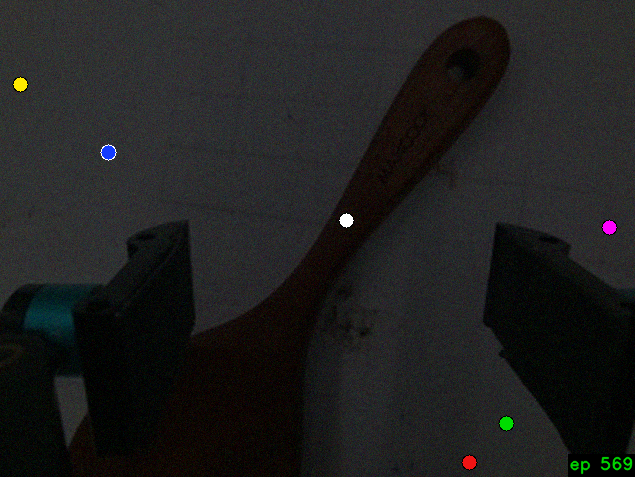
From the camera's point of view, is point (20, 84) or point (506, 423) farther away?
That would be point (20, 84).
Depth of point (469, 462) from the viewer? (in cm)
It's roughly 14.7 centimeters from the lens.
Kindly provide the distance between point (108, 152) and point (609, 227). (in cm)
roughly 16.7 centimeters
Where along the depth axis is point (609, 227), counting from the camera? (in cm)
It's 14.3 centimeters away.
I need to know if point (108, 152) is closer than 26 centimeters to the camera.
Yes
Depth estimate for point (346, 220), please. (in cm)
Point (346, 220) sits about 14.4 centimeters away.
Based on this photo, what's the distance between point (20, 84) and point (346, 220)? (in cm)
Roughly 14.1 centimeters.
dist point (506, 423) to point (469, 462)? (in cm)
It's about 1.7 centimeters.
